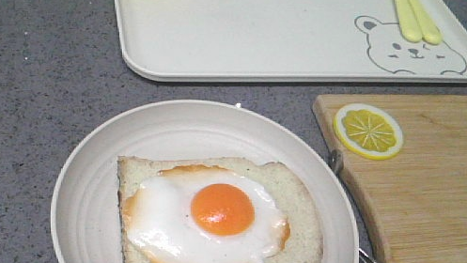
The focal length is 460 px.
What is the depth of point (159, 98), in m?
0.387
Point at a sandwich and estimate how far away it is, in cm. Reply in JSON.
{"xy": [213, 224], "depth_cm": 29.2}
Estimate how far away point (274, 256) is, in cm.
29.5
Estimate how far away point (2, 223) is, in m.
0.296
